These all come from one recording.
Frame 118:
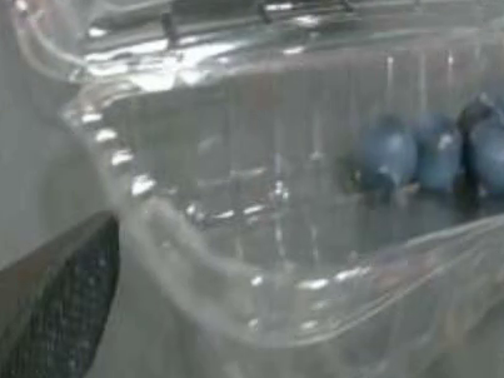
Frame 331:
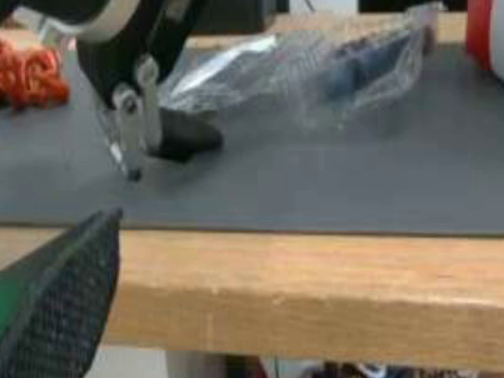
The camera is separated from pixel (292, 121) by 390 mm.
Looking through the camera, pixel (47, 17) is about 252 mm away.
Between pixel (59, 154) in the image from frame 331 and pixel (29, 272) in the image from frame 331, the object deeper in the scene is pixel (59, 154) in the image from frame 331.
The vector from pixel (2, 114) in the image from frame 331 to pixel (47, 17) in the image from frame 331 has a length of 249 mm.
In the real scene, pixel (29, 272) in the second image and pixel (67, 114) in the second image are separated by 385 mm, point to point.
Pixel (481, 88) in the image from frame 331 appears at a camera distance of 447 mm.
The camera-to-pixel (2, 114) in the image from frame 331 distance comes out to 478 mm.
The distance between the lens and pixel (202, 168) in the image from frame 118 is 184 mm.
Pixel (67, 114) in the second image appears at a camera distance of 465 mm.
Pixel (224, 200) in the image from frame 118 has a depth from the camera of 178 mm.
